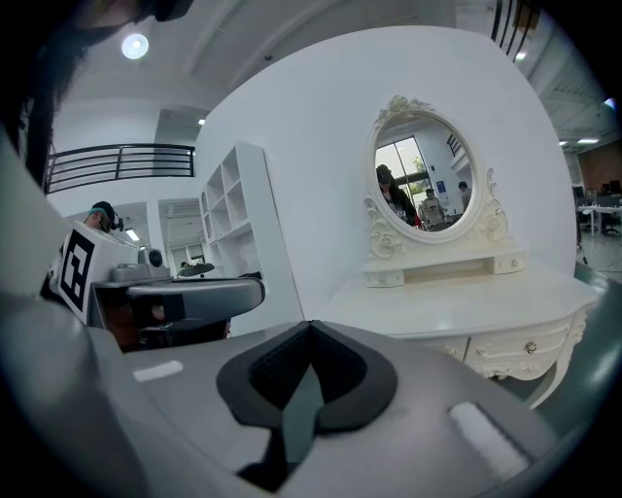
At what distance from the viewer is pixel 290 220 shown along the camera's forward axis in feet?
3.43

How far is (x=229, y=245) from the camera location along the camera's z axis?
1.38 metres

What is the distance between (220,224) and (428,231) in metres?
1.66

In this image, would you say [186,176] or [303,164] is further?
[186,176]

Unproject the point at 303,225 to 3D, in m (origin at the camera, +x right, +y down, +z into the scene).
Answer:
(-0.053, -0.154, 0.981)

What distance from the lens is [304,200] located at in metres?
0.94

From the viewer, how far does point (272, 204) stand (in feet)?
3.51

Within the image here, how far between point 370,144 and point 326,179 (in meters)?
0.32

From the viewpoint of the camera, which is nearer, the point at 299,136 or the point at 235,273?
the point at 299,136

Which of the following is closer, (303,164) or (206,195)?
(303,164)

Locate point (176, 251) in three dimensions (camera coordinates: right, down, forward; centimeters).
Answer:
(-426.0, 11.0, 365.0)

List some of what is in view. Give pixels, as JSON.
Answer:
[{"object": "drawer", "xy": [515, 349]}, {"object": "oval mirror", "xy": [426, 185]}]

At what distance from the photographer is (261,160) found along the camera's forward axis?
1.04 metres

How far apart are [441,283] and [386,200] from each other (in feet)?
1.40

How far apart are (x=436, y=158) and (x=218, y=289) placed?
33.52 inches

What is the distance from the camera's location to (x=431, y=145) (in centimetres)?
46.8

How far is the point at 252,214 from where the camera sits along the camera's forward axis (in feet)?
3.01

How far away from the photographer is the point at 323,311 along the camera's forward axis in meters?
0.55
